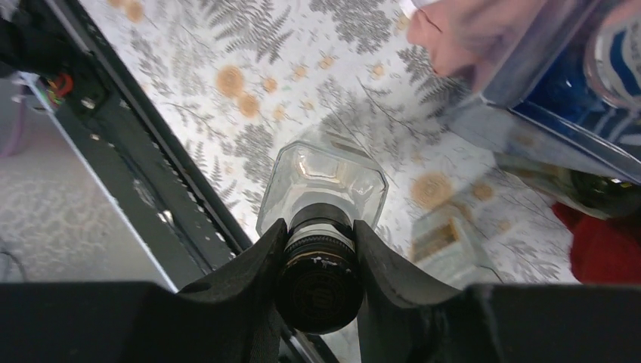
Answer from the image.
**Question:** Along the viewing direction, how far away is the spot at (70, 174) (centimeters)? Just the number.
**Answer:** 52.3

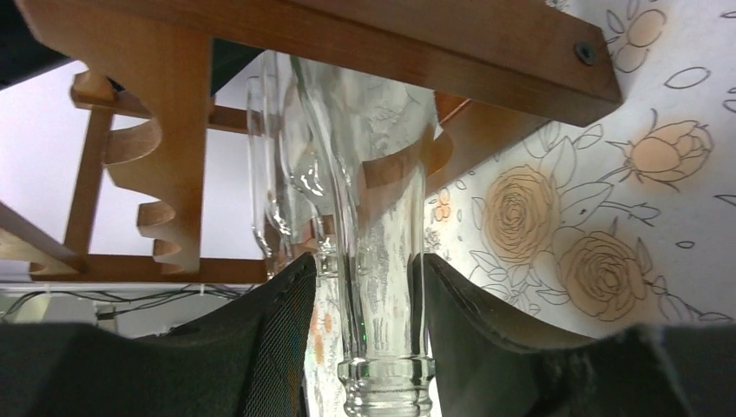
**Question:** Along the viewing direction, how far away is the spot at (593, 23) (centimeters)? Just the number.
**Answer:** 12.4

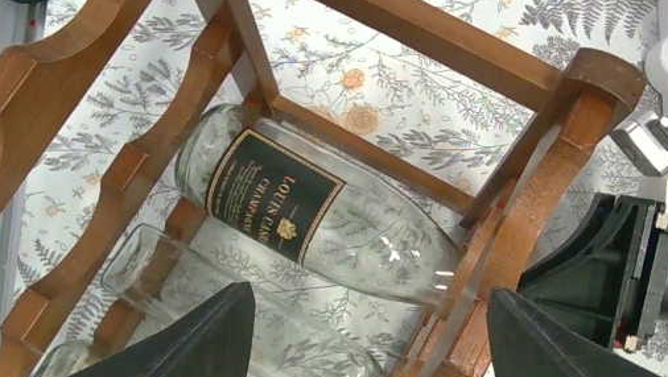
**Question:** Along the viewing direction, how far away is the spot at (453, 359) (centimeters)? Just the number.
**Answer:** 19.5

